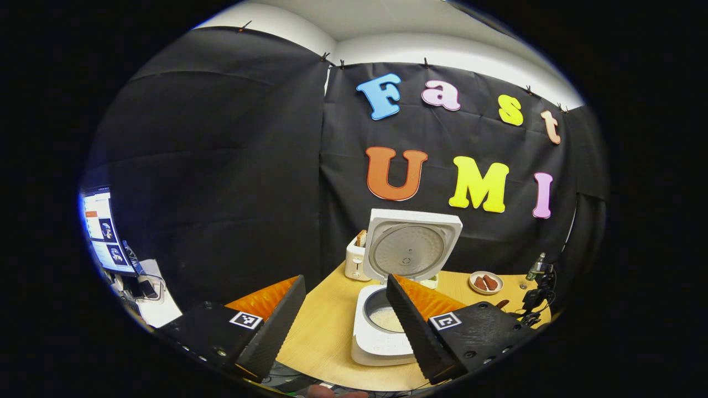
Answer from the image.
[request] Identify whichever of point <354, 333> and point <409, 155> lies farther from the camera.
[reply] point <409, 155>
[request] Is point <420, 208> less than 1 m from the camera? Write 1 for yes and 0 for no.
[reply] 1
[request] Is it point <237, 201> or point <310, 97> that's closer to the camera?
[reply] point <237, 201>
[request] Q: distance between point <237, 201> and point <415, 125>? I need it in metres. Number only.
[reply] 0.88
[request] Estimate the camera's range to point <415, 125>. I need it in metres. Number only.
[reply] 0.74
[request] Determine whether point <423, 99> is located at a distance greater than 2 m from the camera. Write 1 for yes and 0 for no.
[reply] 0
